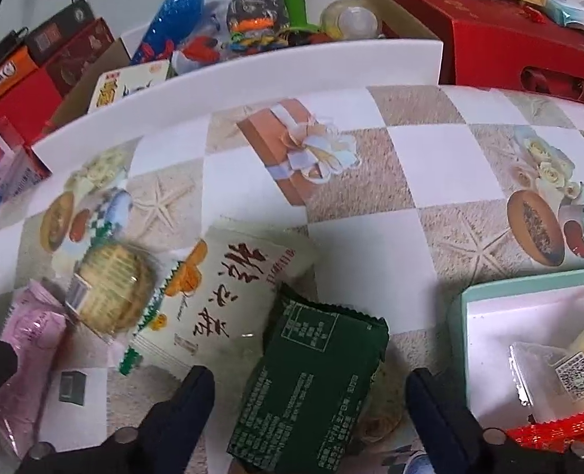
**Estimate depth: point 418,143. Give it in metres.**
~0.194 m

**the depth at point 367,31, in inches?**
~11.0 in

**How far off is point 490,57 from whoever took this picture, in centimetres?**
~26.1 cm

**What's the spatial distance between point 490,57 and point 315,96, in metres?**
~0.210 m

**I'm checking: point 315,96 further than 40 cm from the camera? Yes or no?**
No

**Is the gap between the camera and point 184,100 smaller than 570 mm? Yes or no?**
Yes

